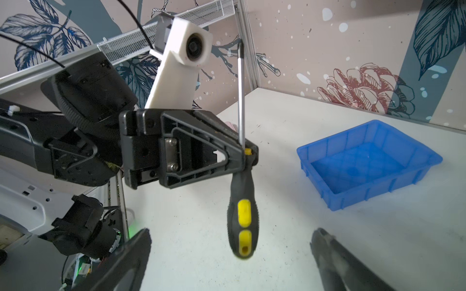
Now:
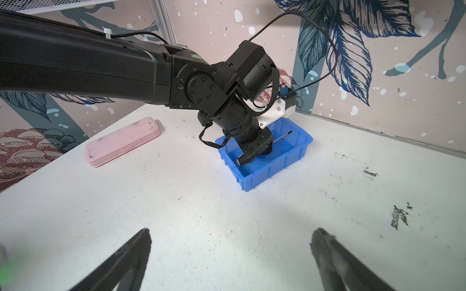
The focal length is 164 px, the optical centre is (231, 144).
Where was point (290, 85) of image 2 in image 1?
[394, 86]
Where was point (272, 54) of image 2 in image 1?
[367, 51]
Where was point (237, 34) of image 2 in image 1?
[322, 34]
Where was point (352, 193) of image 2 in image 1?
out of view
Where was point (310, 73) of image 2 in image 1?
[432, 69]
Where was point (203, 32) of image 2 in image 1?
[283, 38]
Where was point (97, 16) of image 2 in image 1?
hidden
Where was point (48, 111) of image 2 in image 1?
hidden
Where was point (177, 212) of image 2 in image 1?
hidden
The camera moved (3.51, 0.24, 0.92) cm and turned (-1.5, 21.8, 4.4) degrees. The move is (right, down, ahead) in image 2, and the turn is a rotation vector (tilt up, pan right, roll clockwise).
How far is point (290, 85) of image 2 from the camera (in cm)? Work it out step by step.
Match in image 1: (394, 86)
Lens distortion: small
Without the rotation = (394, 86) rotated by (1.5, -21.8, -4.4) degrees = (298, 87)
Shift in x = 298 - 290 = 8 px, too small to triangulate
Depth by eye: about 55.7 cm
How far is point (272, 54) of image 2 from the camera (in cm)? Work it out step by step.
Match in image 1: (367, 51)
Lens distortion: small, but non-square pixels can throw off triangulation
Depth by eye: about 53.4 cm
